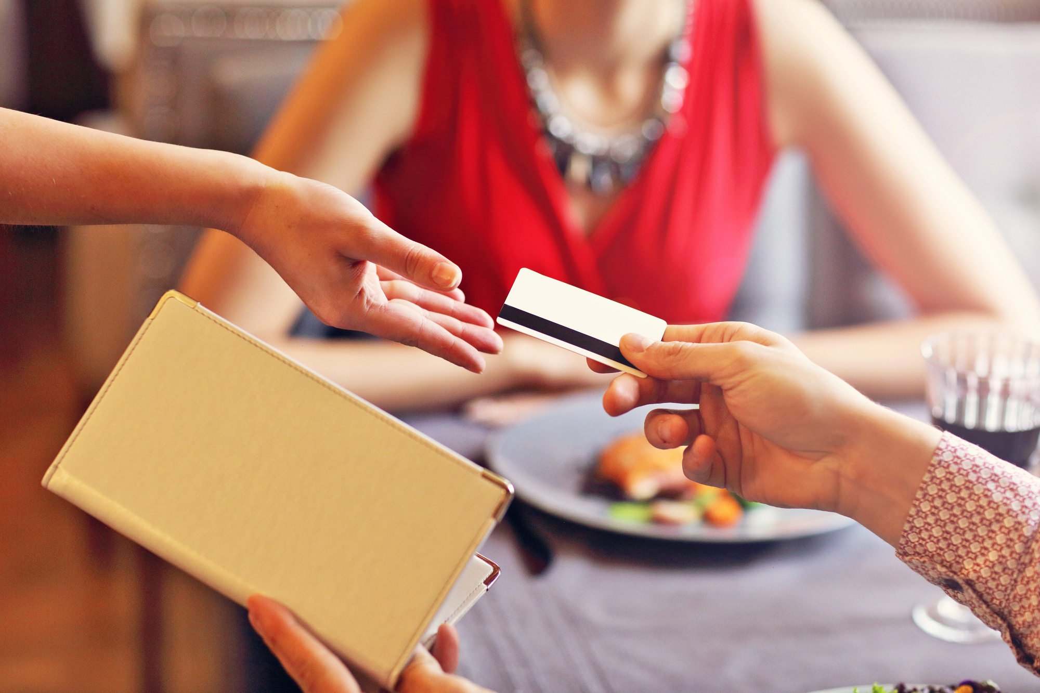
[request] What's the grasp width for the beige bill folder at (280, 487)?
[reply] 4.4 in
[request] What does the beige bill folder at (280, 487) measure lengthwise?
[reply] 8.0 in
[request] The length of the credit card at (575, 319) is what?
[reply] 3.4 in
